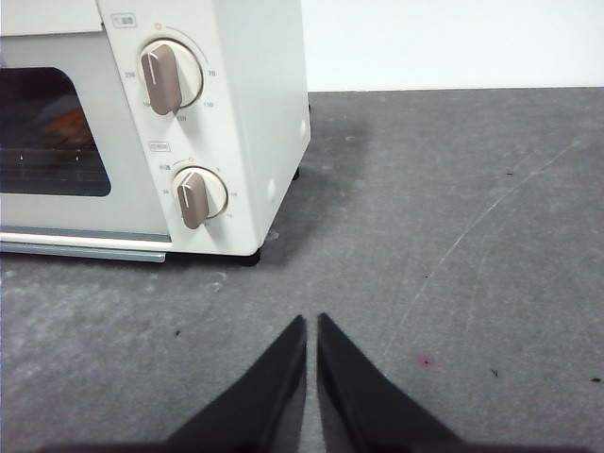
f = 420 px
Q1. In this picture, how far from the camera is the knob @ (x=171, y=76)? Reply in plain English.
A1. Roughly 22.6cm.

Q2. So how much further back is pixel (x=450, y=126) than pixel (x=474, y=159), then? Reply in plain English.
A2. Pixel (x=450, y=126) is farther by 7.9cm.

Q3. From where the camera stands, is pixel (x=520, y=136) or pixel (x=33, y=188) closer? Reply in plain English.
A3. Pixel (x=33, y=188) is closest.

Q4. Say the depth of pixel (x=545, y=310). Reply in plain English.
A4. That's 27.8cm.

